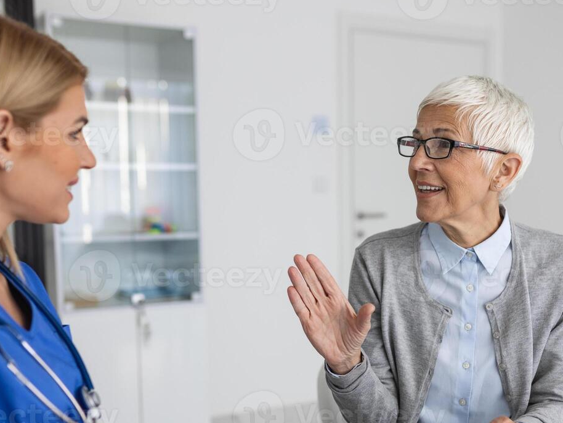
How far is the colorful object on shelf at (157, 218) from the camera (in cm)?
361.1
